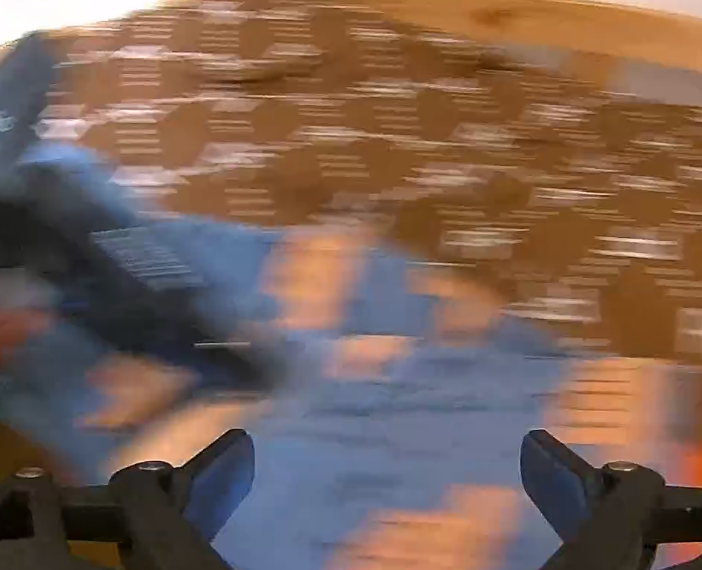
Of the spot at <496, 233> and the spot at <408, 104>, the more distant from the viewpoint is the spot at <408, 104>.
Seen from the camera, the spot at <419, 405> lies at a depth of 24.2 centimetres.
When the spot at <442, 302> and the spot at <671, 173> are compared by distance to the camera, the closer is the spot at <442, 302>.
